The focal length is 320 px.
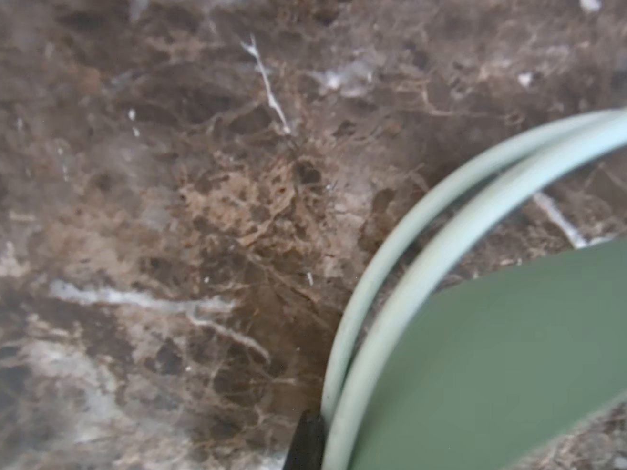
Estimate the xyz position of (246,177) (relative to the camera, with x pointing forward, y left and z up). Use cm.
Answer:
(9.2, 1.9, 1.5)

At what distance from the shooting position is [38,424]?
0.302ft

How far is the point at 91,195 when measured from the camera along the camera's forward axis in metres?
0.089

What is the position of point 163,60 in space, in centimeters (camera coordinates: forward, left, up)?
(8.8, 3.9, 4.3)

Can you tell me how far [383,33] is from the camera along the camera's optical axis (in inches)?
3.64

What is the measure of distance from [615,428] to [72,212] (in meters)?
0.191

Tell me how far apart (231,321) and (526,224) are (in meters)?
0.097

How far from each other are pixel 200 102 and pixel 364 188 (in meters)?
0.050

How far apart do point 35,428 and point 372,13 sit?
0.144 meters

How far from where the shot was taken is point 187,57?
8.9 cm

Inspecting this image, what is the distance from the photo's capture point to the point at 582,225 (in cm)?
10.2

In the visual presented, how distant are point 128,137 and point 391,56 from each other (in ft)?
0.248

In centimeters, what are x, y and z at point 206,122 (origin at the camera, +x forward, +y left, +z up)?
(9.0, 2.9, 2.8)

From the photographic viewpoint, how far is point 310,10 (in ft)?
0.297

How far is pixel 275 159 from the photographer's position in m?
0.092

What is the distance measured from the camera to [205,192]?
3.60 inches

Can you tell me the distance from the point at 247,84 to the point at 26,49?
0.175 ft

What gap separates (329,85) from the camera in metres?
0.092
